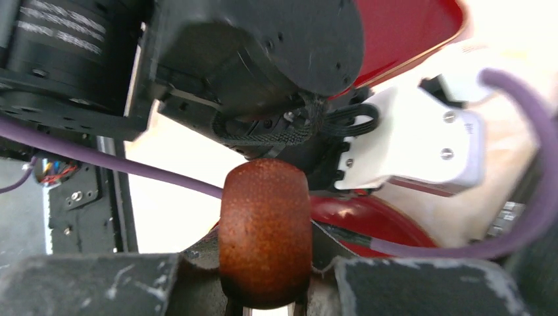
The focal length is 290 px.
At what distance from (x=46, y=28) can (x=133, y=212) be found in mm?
335

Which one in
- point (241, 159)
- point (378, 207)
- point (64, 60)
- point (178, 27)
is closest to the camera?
point (178, 27)

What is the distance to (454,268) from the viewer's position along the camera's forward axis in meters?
0.03

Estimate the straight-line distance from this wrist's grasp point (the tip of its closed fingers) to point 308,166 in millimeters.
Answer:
52

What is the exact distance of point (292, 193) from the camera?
0.225 ft

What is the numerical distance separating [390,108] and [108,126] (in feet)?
0.46

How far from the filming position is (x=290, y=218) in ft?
0.21

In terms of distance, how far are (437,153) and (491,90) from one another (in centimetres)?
3.7

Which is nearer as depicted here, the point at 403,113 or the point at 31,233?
the point at 403,113

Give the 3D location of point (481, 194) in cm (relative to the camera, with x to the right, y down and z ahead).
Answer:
(19.3, 3.3, 26.8)

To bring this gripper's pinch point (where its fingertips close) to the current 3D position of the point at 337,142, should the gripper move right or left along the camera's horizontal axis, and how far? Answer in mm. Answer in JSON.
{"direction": "right", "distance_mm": 43}

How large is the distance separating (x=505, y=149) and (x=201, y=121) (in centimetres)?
28.2

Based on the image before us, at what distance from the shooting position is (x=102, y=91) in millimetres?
122

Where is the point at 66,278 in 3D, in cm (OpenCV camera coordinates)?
(-2.4, 1.4, 3.2)

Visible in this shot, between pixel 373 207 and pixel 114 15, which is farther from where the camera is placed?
pixel 373 207

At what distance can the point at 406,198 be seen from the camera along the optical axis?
28.8 centimetres

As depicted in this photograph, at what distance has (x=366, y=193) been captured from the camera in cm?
18.0

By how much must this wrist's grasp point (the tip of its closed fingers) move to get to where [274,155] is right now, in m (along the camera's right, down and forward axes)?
(0.001, -0.023, 0.029)

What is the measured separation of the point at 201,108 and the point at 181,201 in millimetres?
253

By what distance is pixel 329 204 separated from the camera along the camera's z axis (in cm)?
30.8

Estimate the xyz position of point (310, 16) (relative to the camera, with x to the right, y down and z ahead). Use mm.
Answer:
(11, -49, 96)

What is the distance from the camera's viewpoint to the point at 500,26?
290mm

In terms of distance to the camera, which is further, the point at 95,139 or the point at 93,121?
the point at 95,139

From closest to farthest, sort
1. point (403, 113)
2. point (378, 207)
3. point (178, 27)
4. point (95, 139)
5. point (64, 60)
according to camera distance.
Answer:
point (178, 27) < point (64, 60) < point (403, 113) < point (378, 207) < point (95, 139)

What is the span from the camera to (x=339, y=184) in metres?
0.17

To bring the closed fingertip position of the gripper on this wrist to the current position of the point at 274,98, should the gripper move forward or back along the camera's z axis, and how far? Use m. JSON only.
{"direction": "back", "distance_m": 0.039}

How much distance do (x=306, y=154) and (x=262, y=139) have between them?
39mm
